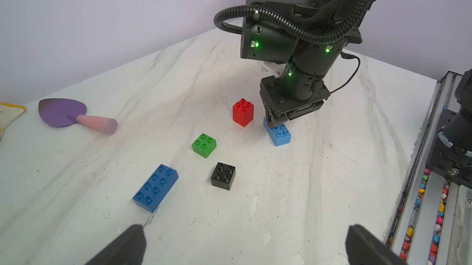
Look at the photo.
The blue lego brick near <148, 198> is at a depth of 30.8 cm.
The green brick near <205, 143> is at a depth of 38.1 cm.
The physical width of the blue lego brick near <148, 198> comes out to 3.7 cm.
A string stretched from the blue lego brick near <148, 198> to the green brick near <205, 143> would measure 12.2 cm.
